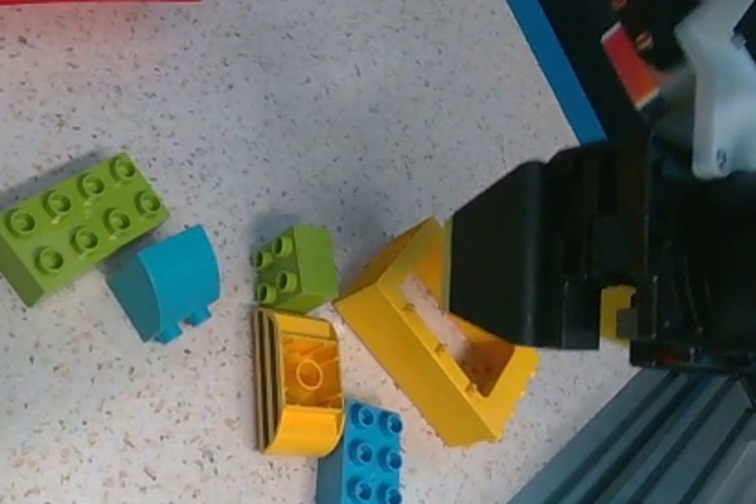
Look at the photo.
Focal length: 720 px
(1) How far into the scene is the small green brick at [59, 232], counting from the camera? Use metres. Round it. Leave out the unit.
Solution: 0.26
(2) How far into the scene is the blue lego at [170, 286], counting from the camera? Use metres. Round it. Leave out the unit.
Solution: 0.27
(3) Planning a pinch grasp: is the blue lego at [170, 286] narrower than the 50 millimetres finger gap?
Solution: yes
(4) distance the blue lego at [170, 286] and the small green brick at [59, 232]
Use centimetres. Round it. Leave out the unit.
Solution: 4
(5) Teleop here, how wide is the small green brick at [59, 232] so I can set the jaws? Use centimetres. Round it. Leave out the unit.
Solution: 3
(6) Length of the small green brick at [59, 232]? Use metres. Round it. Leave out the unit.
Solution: 0.06
